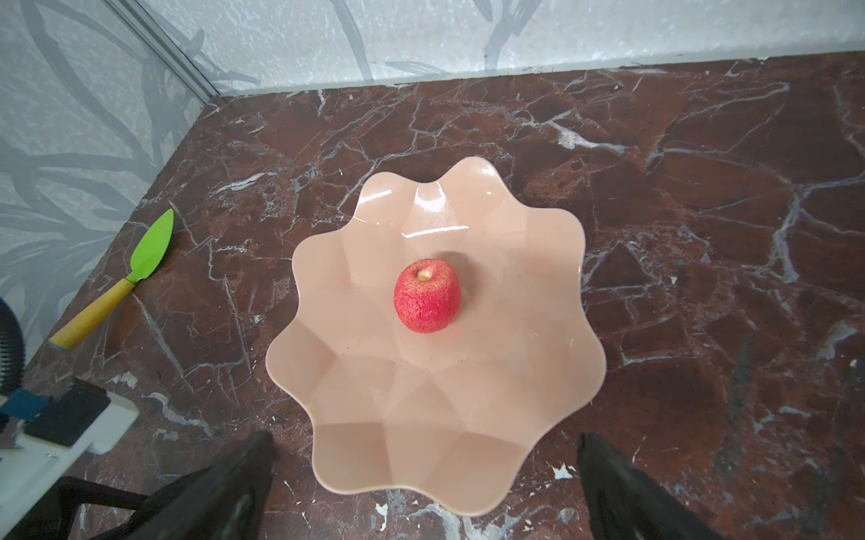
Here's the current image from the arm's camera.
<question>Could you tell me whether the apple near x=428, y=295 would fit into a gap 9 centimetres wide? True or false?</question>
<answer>true</answer>
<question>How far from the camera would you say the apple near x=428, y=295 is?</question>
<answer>roughly 23.9 centimetres</answer>
